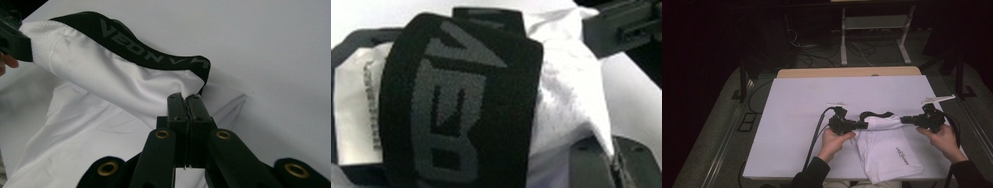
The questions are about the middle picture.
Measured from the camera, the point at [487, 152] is 9.3 cm away.
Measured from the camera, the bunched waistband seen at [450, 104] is 10.9 cm away.
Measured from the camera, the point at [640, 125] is 34.9 cm away.
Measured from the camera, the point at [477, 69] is 9.9 cm away.
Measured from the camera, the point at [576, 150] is 9.8 cm away.
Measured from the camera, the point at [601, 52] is 23.3 cm away.
